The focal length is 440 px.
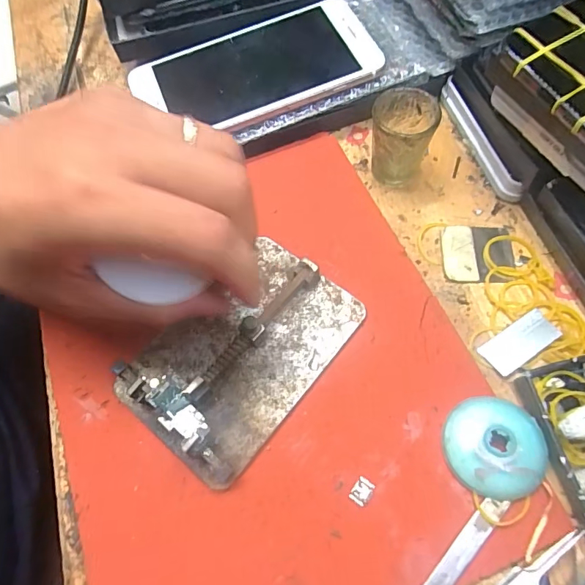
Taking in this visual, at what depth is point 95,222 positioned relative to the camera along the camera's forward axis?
0.141 m

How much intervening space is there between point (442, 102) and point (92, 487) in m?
0.307

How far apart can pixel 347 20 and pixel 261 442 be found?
266mm

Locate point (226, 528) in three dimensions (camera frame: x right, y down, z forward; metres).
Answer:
(-0.029, 0.106, 0.198)

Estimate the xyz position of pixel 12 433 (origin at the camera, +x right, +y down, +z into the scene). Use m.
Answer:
(-0.225, 0.113, 0.354)

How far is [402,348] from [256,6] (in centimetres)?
25.8

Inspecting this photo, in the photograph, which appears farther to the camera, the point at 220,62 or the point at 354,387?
the point at 220,62

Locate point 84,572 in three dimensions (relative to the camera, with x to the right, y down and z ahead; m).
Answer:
(-0.093, 0.126, 0.198)

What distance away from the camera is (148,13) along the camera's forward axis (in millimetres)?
313

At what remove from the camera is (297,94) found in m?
0.269

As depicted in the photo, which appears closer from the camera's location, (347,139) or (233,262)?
(233,262)

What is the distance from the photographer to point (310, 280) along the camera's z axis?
0.776 feet

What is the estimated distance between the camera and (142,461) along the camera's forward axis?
0.212 meters

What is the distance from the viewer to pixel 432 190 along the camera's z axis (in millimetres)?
273

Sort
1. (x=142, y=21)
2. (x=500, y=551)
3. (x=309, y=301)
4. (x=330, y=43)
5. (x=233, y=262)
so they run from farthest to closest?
1. (x=142, y=21)
2. (x=330, y=43)
3. (x=309, y=301)
4. (x=500, y=551)
5. (x=233, y=262)

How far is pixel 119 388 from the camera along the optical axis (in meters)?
0.225

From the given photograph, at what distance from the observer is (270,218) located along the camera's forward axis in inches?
10.48

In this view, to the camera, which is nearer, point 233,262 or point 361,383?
point 233,262

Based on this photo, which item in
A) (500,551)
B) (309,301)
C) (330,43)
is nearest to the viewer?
(500,551)

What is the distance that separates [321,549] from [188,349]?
113mm

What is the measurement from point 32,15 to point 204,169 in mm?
331

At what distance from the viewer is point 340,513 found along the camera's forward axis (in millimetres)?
198

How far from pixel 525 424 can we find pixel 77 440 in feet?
0.702
